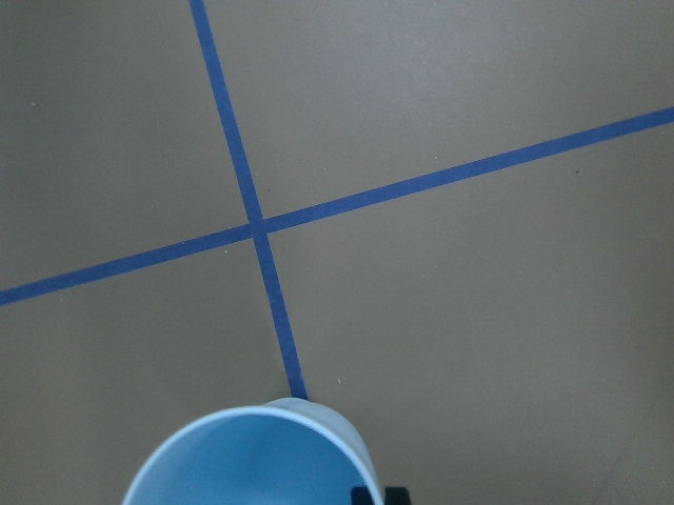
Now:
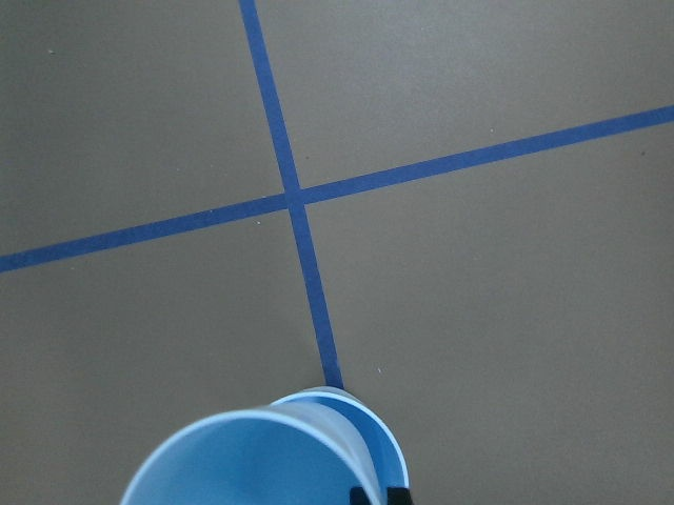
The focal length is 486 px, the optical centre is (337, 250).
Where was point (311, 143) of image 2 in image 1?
[271, 176]
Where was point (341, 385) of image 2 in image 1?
[305, 396]
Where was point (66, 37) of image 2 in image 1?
[45, 87]
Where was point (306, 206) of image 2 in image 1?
[269, 235]
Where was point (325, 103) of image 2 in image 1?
[283, 138]
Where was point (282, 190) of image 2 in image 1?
[247, 221]
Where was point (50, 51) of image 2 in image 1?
[30, 101]
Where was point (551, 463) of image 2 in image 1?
[497, 459]
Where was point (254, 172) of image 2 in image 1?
[220, 205]
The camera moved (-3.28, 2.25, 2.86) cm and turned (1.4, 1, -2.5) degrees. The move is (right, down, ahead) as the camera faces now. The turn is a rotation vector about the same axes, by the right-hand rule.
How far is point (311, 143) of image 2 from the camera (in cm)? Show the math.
Same point in image 1: (271, 176)
Lens distortion: small
With the camera's turn undone = (271, 176) rotated by (-1.4, -1, 2.5) degrees = (266, 185)
Disparity in x = 266 - 311 = -45 px
Pixels from centre = 266 - 337 = -71 px
Depth = (focal length · move right - pixels from centre · move ahead) / disparity = (486 · (-3.28) - (-71) · 2.86) / (-45) = (-1594.08 - (-203.06)) / (-45) = -1391.02 / (-45) = 30.9 cm
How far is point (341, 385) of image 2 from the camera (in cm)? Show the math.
Same point in image 1: (305, 396)
Lens distortion: small
With the camera's turn undone = (305, 396) rotated by (-1.4, -1, 2.5) degrees = (290, 408)
Disparity in x = 290 - 341 = -51 px
Pixels from centre = 290 - 337 = -47 px
Depth = (focal length · move right - pixels from centre · move ahead) / disparity = (486 · (-3.28) - (-47) · 2.86) / (-51) = (-1594.08 - (-134.42)) / (-51) = -1459.66 / (-51) = 28.6 cm
